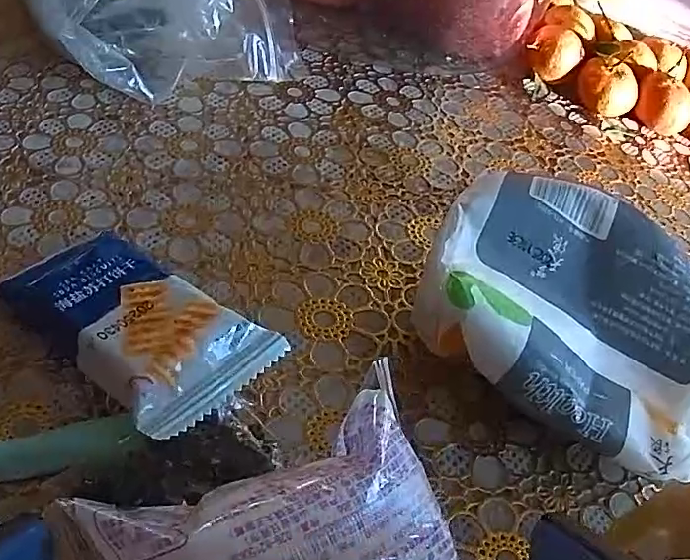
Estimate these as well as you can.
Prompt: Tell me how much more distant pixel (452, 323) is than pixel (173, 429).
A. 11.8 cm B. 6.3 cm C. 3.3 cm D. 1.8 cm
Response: C

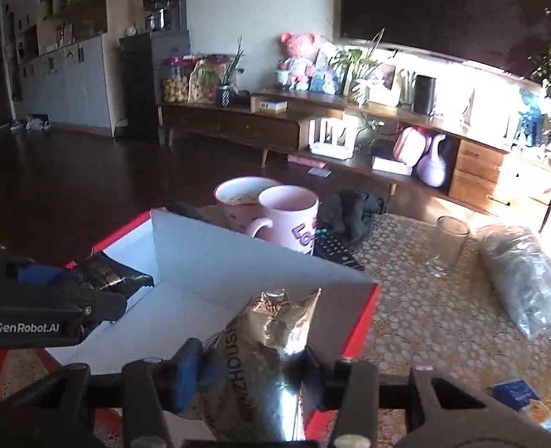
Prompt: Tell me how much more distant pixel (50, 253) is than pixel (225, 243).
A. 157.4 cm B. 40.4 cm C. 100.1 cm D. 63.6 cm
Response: C

